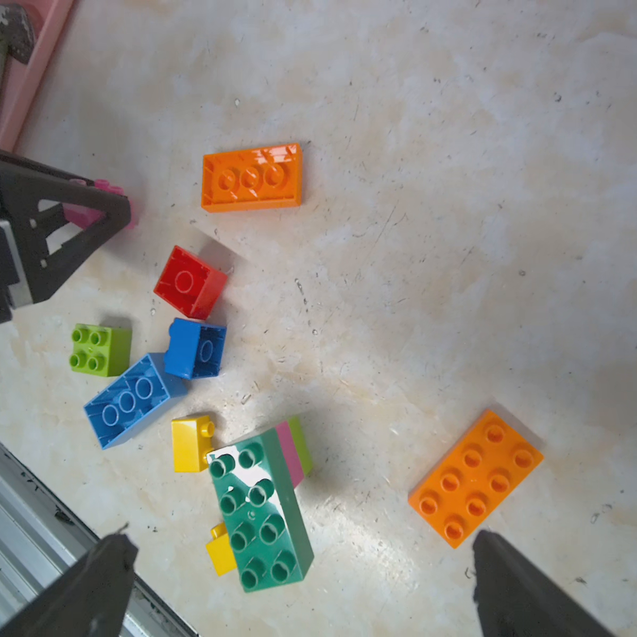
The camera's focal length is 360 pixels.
- I'd like to know the width of the green long brick @ column 269, row 540.
- Probably around 0.035 meters.
- Let me know the length of the studs-up orange long brick @ column 492, row 458.
- Approximately 0.062 meters.
- How far is the green long brick @ column 269, row 540 to the studs-up orange long brick @ column 492, row 458?
- The distance is about 0.115 meters.
- Work out which of the green long brick @ column 269, row 540 and the blue square brick @ column 195, row 339 is closer to the camera.
- Closer: the green long brick
- What distance is the studs-up orange long brick @ column 492, row 458 from the camera at?
- That's 0.179 meters.
